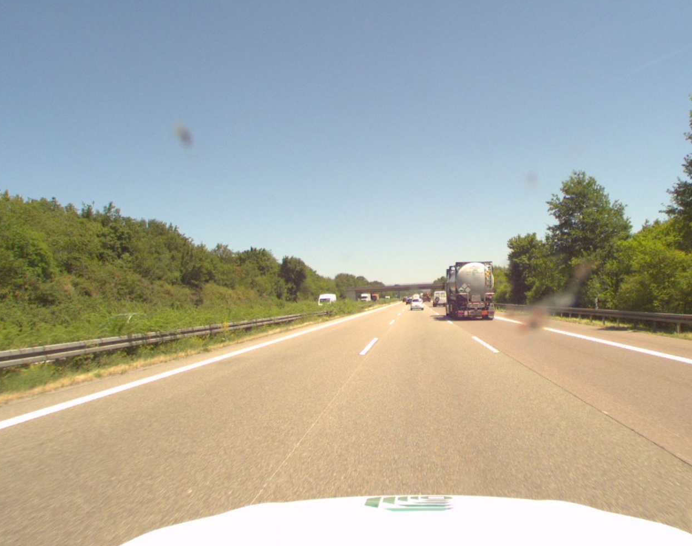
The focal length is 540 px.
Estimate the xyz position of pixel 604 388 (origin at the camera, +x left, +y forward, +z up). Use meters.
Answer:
(-4.19, 8.17, -1.84)

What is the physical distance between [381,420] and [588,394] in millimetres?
3476

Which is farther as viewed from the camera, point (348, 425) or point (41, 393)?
point (41, 393)

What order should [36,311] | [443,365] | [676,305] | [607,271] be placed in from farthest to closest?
[36,311] > [607,271] > [676,305] > [443,365]

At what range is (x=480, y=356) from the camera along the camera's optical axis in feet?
43.7

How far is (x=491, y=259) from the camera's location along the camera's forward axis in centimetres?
3463

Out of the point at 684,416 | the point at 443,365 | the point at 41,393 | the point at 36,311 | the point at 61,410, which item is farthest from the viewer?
the point at 36,311

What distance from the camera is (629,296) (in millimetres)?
31133

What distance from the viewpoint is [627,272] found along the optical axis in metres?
34.7

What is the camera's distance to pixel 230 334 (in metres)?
22.2

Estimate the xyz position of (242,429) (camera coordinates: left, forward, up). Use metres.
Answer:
(1.20, 6.57, -1.86)

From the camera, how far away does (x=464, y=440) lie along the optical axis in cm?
556

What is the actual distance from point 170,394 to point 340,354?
6.36 metres

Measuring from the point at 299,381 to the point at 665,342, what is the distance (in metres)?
11.8

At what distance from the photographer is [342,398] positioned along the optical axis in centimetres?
820

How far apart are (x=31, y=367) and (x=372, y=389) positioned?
716 centimetres

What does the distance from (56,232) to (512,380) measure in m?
56.3

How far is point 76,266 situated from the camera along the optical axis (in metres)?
56.8

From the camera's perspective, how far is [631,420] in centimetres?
609

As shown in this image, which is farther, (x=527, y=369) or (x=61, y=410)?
(x=527, y=369)

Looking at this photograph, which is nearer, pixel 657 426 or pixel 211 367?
pixel 657 426

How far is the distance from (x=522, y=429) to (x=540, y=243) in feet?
161

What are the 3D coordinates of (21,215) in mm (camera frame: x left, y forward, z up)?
(29396, 53189, 5107)
